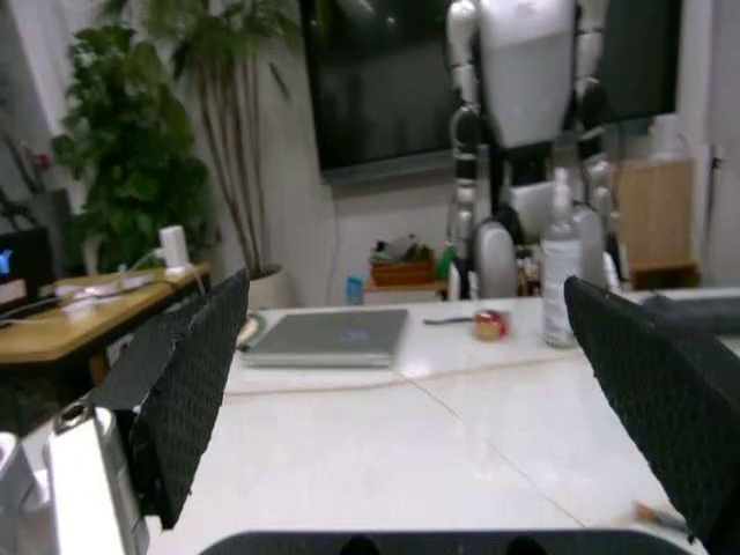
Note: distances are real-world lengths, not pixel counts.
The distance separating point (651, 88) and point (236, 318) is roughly 247 centimeters.
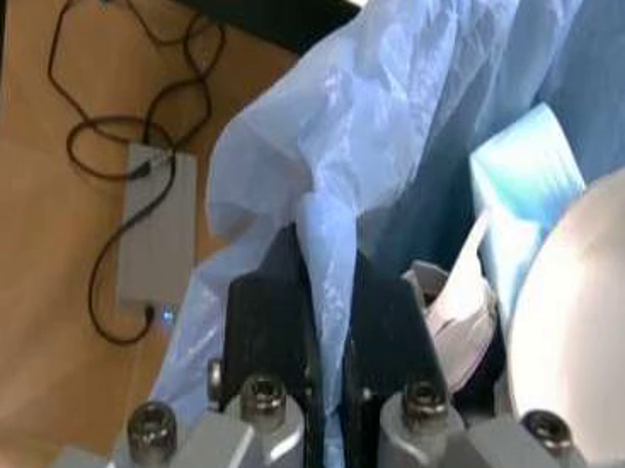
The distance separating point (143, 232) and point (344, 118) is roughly 92 centimeters.
